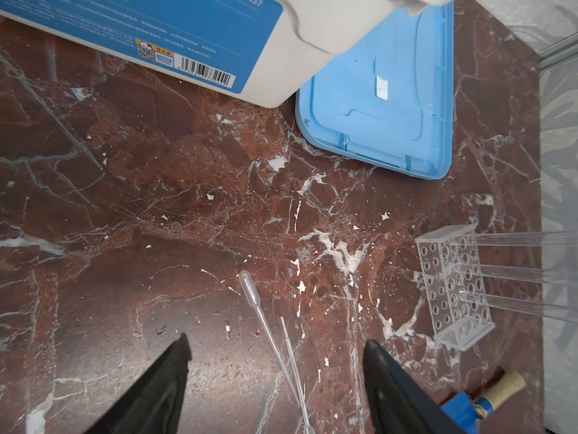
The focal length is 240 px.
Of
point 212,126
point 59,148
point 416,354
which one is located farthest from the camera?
point 416,354

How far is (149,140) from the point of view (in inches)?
7.95

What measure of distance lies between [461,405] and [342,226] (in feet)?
0.970

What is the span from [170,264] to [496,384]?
494mm

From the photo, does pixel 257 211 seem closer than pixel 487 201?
Yes

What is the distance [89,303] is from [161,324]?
55mm

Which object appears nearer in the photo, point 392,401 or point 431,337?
point 392,401

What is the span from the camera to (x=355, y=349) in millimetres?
284

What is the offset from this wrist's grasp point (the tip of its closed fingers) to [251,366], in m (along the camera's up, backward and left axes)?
(-0.081, -0.135, 0.030)

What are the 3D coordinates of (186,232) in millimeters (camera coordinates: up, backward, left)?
(-12, -211, 91)

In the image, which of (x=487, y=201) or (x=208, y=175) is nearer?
(x=208, y=175)

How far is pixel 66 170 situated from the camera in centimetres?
17.5

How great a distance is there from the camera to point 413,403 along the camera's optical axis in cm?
6.5

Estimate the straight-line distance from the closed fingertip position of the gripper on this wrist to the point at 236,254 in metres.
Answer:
0.144

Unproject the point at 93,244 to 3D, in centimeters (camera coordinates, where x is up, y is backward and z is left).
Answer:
(-2.0, -18.0, 15.2)

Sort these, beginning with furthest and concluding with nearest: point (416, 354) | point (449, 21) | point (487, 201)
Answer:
1. point (487, 201)
2. point (449, 21)
3. point (416, 354)

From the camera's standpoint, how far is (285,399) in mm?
242

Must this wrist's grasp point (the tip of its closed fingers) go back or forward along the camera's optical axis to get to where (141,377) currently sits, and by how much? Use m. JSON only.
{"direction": "back", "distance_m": 0.022}

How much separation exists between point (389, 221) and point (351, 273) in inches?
3.42

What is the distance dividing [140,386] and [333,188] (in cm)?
24.8

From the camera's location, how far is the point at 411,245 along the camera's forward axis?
13.28 inches

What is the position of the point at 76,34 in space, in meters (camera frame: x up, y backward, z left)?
(0.127, -0.170, 0.158)

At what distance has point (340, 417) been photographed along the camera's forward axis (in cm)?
26.9

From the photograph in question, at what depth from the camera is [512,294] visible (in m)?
0.440

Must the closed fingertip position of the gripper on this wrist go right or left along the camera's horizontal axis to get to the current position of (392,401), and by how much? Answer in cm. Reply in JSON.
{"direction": "right", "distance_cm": 3.6}

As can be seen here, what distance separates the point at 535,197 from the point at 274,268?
1.819 feet

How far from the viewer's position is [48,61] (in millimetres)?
173
